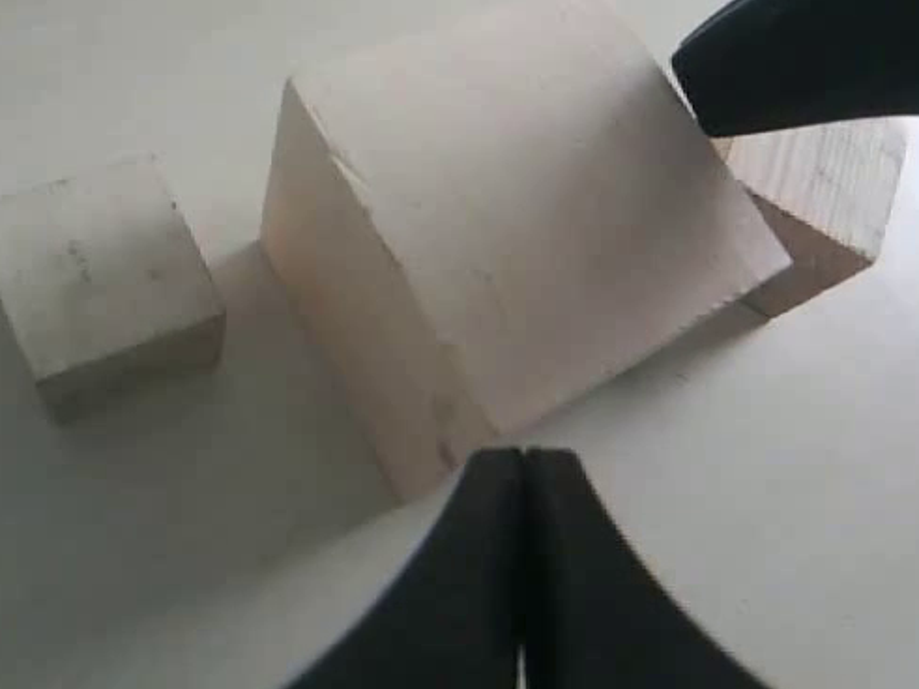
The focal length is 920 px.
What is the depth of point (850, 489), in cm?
27.5
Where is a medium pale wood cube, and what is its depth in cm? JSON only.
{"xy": [826, 203], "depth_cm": 24.8}
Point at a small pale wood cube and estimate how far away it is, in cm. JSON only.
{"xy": [94, 283], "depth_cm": 18.8}
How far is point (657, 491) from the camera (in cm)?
25.4
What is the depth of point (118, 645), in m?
0.200
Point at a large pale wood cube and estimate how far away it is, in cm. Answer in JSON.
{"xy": [498, 214], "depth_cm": 17.7}
